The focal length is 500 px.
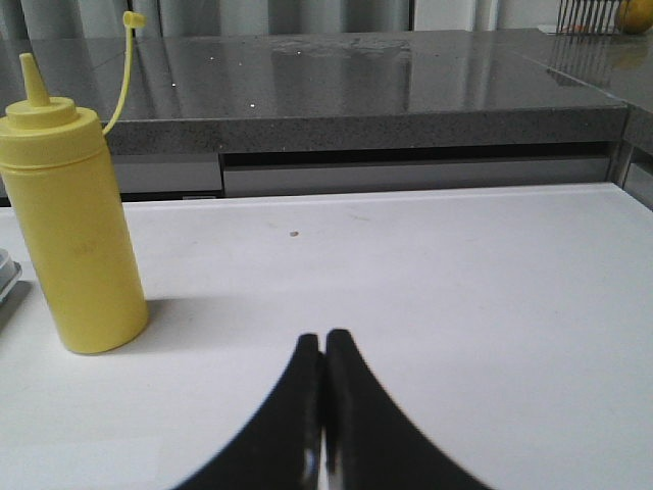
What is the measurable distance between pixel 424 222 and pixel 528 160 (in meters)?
0.17

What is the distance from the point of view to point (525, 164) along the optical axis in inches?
23.39

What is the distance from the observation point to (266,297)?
421 millimetres

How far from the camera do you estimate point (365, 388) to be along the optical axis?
0.09m

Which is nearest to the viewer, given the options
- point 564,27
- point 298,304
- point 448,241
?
point 298,304

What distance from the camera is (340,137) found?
0.55 metres

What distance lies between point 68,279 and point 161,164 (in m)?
0.27

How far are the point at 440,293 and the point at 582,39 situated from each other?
759mm

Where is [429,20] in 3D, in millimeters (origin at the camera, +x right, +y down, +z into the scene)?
(225, -452, 1078)

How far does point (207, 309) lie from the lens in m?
0.41

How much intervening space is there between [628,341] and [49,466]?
387 mm

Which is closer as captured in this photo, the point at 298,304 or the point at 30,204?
the point at 30,204

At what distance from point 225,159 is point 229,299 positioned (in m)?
0.22

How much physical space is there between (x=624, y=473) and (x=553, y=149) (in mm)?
415

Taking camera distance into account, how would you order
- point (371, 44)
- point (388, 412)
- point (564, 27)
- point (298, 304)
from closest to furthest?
point (388, 412) → point (298, 304) → point (371, 44) → point (564, 27)

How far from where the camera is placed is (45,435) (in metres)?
0.30

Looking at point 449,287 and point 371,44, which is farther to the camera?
point 371,44

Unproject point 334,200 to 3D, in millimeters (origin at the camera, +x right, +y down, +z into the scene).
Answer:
(12, -38, 579)

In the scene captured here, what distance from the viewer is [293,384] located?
0.289ft

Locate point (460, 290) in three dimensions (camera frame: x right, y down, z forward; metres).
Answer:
(0.115, 0.048, 0.424)

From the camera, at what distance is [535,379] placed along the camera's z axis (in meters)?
0.34

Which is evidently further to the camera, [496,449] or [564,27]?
[564,27]

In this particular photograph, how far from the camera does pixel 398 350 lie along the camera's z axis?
0.36 m
